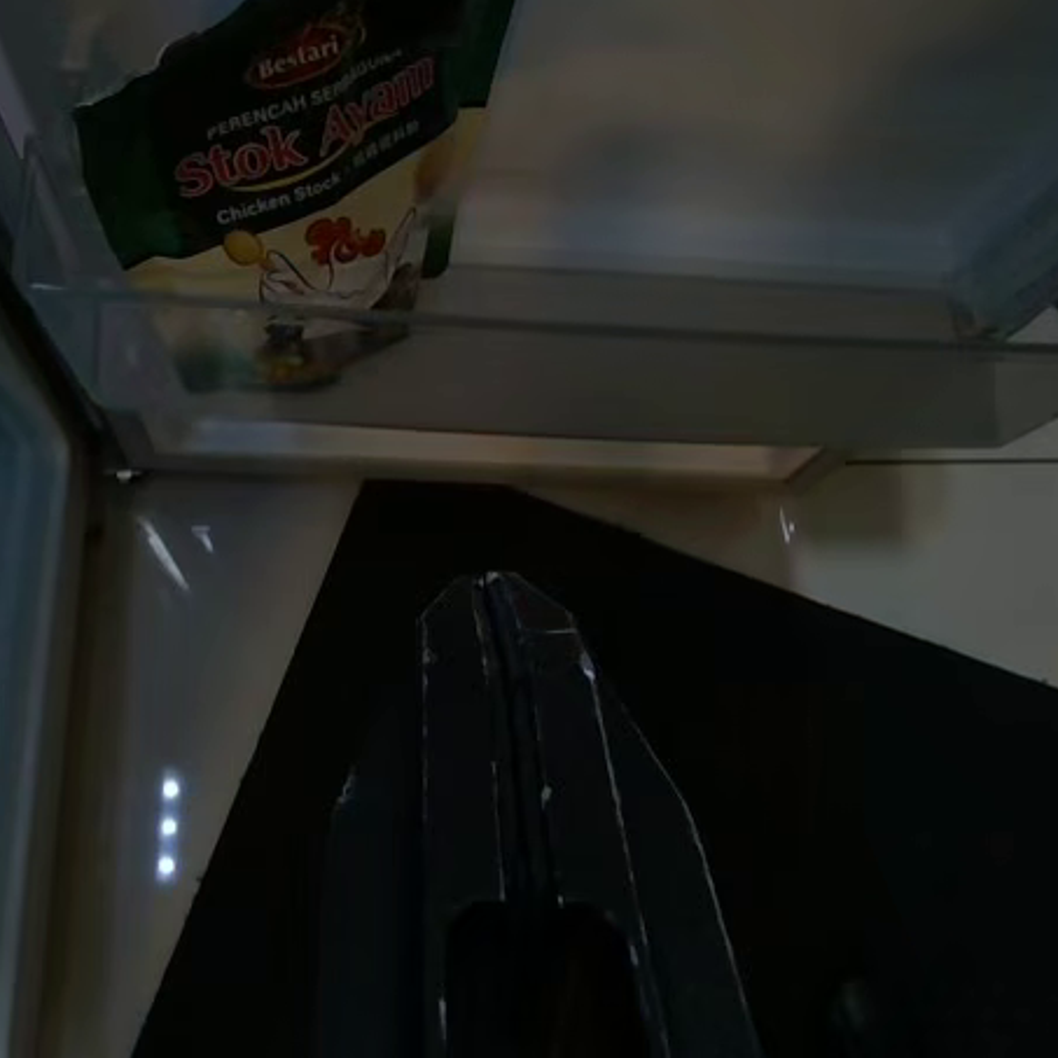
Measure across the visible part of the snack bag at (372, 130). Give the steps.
Actual size ≈ 14.3 cm
Opposite edges: (139, 284), (499, 48)
Apparent size = √((499 - 139)² + (284 - 48)²) = 430 px
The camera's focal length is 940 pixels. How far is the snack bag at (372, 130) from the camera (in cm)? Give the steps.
Depth = focal length · actual size / apparent size = 940 · 14.3 / 430 = 31.3 cm
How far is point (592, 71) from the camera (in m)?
0.338
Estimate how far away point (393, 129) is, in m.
0.309
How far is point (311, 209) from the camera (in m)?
0.308
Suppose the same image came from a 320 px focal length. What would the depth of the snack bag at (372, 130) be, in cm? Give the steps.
Depth = focal length · actual size / apparent size = 320 · 14.3 / 430 = 10.6 cm
